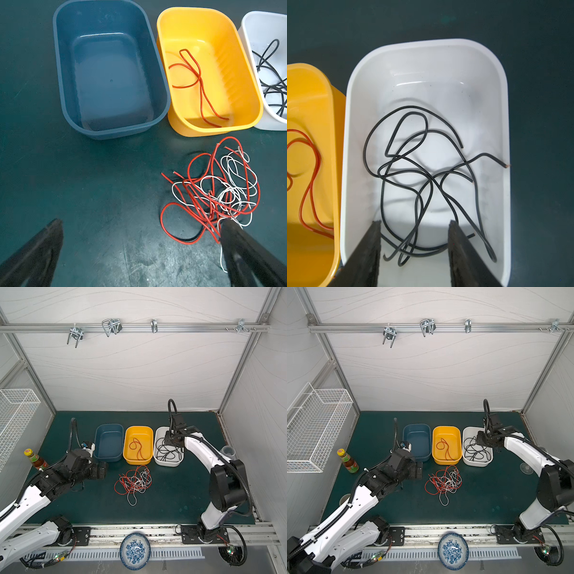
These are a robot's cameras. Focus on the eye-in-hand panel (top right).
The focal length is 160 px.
I need the approach-axis distance from the fingertips to the white bin near (424, 43). Give it in inches. Round it. That'd be 6 inches.
What translation, sideways and vertical only, points the jaws at the white bin near (424, 43), in inches? Round it. Adjust 1 inch to the right and 4 inches up.
